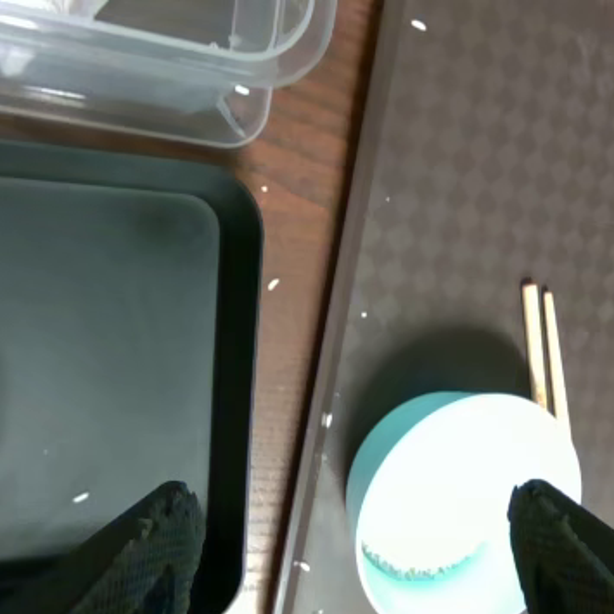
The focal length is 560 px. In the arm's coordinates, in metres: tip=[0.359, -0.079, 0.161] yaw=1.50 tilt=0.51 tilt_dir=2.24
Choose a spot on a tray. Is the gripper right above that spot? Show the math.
Tray: at (582, 149)
Spot straight below the gripper: (204, 344)
Gap right in the picture ~ 0.206 m
Gap up in the picture ~ 0.099 m
Picture right, in the arm's axes = (cos(yaw), sin(yaw)) = (cos(1.50), sin(1.50)) = (0.071, 0.997)
Picture up, in the arm's axes = (-sin(yaw), cos(yaw)) = (-0.997, 0.071)
Move = gap right * picture right + gap up * picture up = 0.206 * (0.071, 0.997) + 0.099 * (-0.997, 0.071) = (-0.084, 0.212) m
New position = tip + move = (0.359, -0.079) + (-0.084, 0.212) = (0.275, 0.133) m
Length of the move = sqrt((-0.084)**2 + 0.212**2) = 0.228 m
Lined up (within 0.02 m)? 0.228 >= 0.02, so no
